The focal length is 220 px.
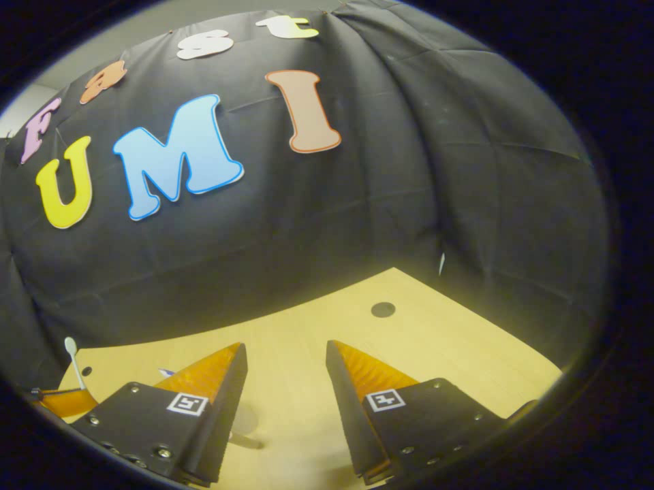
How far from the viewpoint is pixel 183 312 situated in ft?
1.647

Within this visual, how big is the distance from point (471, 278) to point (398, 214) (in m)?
0.330

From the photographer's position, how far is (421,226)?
680 millimetres

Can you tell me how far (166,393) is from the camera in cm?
5.2

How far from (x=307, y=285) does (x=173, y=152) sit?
55.1 centimetres

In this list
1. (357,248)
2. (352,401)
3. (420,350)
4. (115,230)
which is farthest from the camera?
(357,248)

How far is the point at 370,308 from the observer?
1.623 ft

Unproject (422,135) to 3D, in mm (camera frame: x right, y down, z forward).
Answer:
(322, -388, 573)

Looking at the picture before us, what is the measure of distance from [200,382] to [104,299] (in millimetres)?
702

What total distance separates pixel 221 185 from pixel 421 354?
58.4 centimetres

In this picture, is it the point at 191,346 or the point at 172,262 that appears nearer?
the point at 191,346

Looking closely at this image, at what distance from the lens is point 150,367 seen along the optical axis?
1.005 ft

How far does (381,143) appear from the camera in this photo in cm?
58.8

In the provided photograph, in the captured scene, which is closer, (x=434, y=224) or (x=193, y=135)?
(x=193, y=135)

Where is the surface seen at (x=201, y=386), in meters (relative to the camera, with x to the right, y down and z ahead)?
(-0.056, 0.079, 0.072)

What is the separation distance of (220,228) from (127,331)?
544 millimetres

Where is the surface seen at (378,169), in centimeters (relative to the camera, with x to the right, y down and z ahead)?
(16.3, -25.5, 61.3)

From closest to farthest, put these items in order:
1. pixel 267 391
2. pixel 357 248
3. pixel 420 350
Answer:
pixel 267 391 → pixel 420 350 → pixel 357 248

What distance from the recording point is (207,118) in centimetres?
39.5

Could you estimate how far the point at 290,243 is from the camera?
0.569 m

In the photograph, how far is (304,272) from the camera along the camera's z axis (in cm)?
61.0

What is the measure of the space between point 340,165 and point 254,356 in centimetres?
58.3

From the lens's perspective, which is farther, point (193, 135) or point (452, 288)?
point (452, 288)
